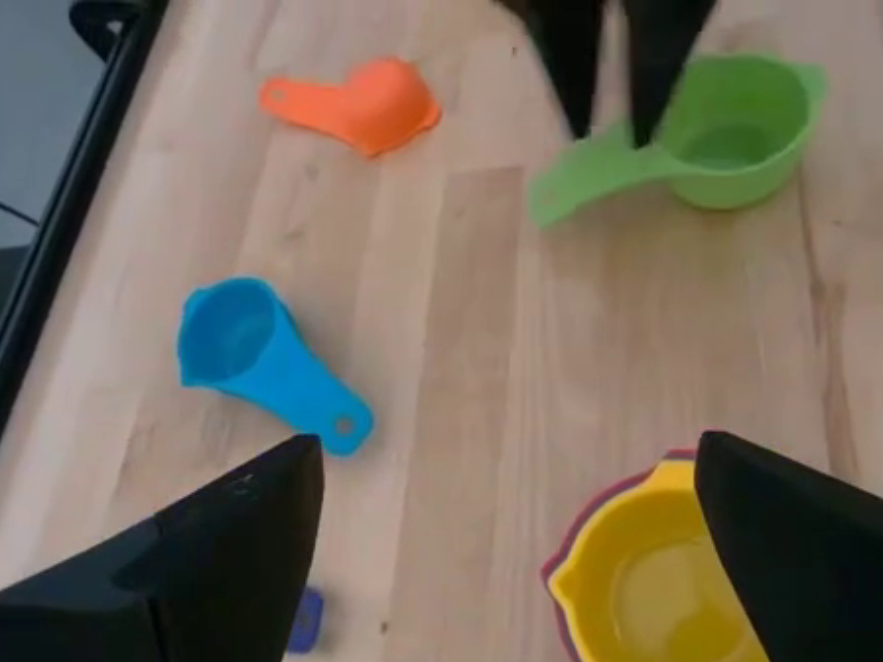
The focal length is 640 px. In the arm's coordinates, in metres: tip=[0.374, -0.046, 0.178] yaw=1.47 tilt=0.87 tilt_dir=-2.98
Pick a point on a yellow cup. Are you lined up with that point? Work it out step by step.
Yellow cup: pixel (661, 643)
Spot straight below the gripper: (599, 583)
Error right in the picture: about 0.018 m
Error up in the picture: about -0.017 m
Picture right, in the arm's axes = (cos(yaw), sin(yaw)) = (cos(1.47), sin(1.47)) = (0.101, 0.995)
Picture up, in the arm's axes = (-sin(yaw), cos(yaw)) = (-0.995, 0.101)
Move = error right * picture right + error up * picture up = 0.018 * (0.101, 0.995) + (-0.017) * (-0.995, 0.101) = (0.019, 0.016) m
Target = tip + move = (0.374, -0.046) + (0.019, 0.016) = (0.393, -0.030) m
Length of the move = sqrt(0.019^2 + 0.016^2) = 0.025 m
Lined up (within 0.02 m)? 0.025 >= 0.02, so no
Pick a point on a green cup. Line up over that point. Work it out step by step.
Green cup: pixel (722, 154)
Spot straight below the gripper: (599, 583)
Error right in the picture: about 0.080 m
Error up in the picture: about 0.209 m
Picture right, in the arm's axes = (cos(yaw), sin(yaw)) = (cos(1.47), sin(1.47)) = (0.101, 0.995)
Picture up, in the arm's axes = (-sin(yaw), cos(yaw)) = (-0.995, 0.101)
Move = error right * picture right + error up * picture up = 0.080 * (0.101, 0.995) + 0.209 * (-0.995, 0.101) = (-0.200, 0.101) m
Target = tip + move = (0.374, -0.046) + (-0.200, 0.101) = (0.174, 0.055) m
Length of the move = sqrt((-0.200)^2 + 0.101^2) = 0.224 m
Lined up already (within 0.02 m)? 0.224 >= 0.02, so no
